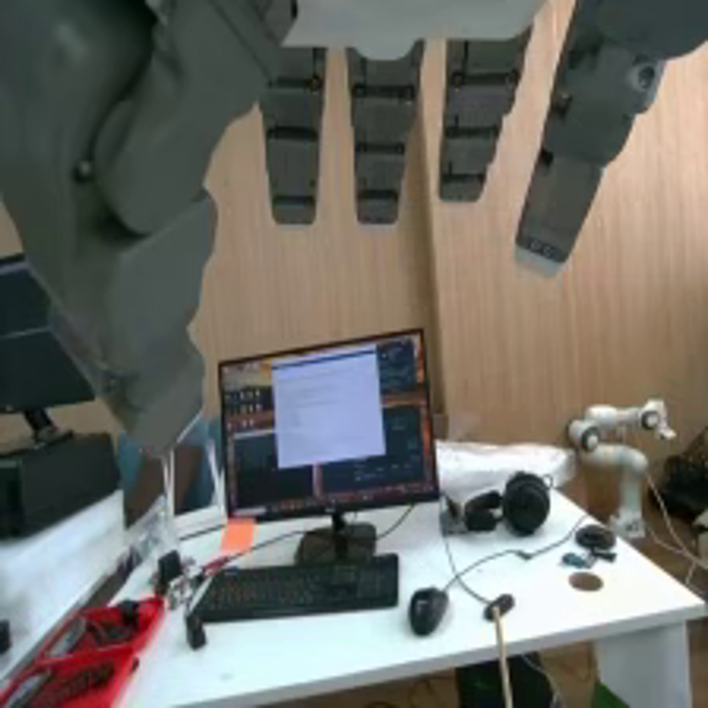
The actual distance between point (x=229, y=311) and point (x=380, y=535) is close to 195 cm.
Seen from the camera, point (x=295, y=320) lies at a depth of 278 cm.
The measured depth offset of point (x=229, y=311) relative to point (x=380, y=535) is 165 cm.
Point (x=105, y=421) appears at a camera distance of 273 cm.
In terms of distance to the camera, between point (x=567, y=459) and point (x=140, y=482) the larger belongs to point (x=140, y=482).
